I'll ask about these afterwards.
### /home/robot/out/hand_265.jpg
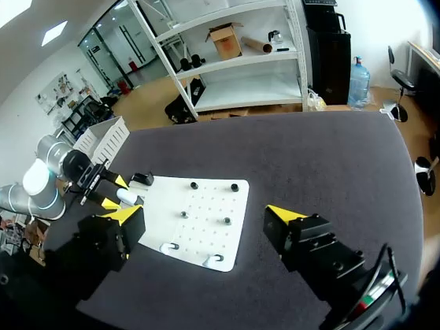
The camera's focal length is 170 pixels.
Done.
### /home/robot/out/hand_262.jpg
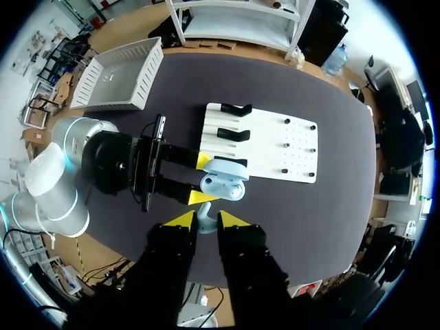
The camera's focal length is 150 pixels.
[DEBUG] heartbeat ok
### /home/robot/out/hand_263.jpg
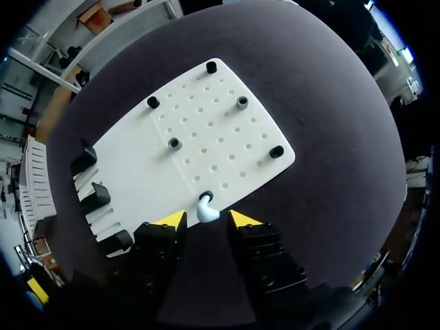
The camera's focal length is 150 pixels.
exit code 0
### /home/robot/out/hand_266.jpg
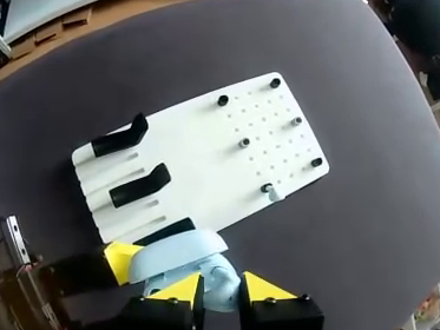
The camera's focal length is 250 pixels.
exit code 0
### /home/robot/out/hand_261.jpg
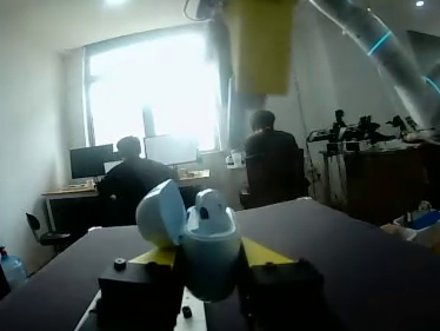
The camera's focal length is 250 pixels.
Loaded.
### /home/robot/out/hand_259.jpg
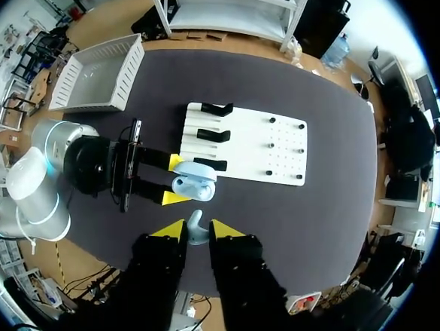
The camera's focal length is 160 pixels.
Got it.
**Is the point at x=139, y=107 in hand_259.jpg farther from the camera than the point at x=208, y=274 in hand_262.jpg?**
Yes

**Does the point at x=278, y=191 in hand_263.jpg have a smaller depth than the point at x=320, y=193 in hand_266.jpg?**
Yes

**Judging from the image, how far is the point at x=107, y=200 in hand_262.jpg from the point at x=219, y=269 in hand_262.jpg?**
Roughly 371 mm

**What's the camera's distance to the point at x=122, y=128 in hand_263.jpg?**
Roughly 159 mm

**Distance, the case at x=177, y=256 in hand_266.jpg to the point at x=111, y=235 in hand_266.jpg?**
Roughly 191 mm

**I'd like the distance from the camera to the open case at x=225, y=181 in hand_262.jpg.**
Roughly 155 mm

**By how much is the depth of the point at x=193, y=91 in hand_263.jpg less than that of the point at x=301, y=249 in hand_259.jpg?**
186 mm

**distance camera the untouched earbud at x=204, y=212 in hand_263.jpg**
Roughly 105 mm

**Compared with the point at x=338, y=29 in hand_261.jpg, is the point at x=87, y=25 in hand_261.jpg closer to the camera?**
Yes

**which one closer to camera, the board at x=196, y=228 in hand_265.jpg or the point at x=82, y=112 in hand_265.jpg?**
The board at x=196, y=228 in hand_265.jpg

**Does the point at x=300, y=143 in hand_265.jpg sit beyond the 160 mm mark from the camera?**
Yes

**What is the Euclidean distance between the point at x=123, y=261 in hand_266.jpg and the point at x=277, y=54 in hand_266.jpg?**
Roughly 351 mm

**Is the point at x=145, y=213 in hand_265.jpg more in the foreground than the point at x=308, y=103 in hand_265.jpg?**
Yes

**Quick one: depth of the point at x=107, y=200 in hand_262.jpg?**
Roughly 339 mm

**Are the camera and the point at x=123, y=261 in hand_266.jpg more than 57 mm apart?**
Yes

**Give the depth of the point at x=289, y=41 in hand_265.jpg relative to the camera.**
Roughly 1091 mm

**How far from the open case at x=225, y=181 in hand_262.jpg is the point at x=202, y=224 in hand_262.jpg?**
Roughly 68 mm

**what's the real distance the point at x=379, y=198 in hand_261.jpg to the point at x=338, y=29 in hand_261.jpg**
Roughly 2253 mm

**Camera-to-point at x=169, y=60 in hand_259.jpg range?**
Roughly 365 mm

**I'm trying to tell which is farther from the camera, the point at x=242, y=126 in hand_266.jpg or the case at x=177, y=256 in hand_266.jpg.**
The point at x=242, y=126 in hand_266.jpg

